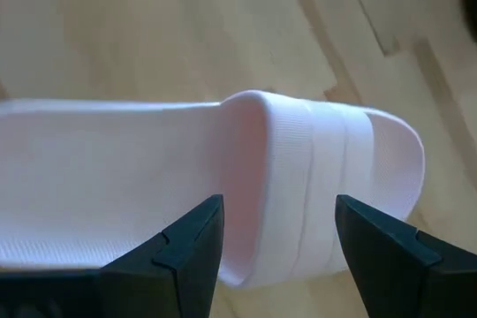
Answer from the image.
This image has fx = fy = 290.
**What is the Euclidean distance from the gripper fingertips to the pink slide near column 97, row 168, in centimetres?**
10.1

